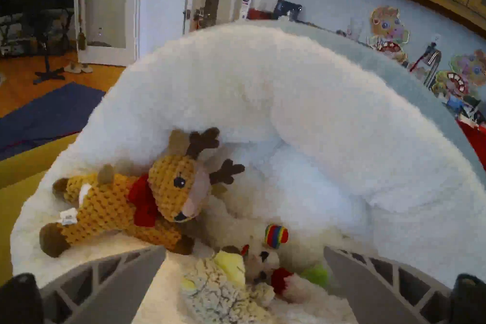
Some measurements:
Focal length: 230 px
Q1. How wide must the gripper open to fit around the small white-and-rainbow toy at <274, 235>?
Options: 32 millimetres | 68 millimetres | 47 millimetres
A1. 32 millimetres

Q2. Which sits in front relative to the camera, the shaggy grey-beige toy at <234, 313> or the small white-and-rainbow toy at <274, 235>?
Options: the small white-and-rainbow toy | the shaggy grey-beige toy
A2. the shaggy grey-beige toy

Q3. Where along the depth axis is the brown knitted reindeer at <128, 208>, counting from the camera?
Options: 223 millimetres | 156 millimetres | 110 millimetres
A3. 223 millimetres

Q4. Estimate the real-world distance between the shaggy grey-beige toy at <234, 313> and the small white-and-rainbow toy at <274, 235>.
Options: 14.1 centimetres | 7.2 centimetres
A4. 14.1 centimetres

